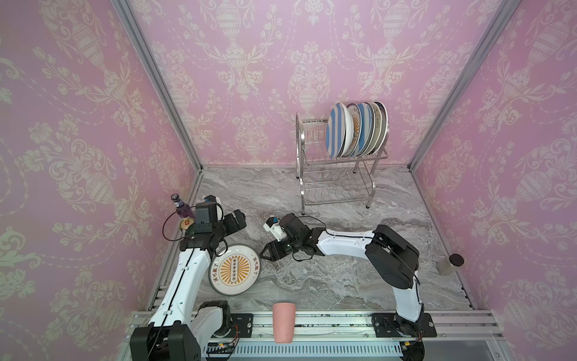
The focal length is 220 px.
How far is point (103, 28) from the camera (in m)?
0.655
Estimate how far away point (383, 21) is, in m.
0.751
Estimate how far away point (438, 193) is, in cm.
107.3
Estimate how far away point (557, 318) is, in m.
0.588
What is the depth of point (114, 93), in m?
0.697
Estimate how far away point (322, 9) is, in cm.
72.8
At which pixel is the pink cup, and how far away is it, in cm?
(284, 313), 72.7 cm
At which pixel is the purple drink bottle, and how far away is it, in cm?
(183, 210), 89.5 cm
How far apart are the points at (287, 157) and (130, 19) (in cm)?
80.1
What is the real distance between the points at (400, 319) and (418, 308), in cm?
7.8
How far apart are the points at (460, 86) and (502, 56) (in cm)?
15.4
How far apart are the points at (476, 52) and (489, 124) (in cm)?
26.6
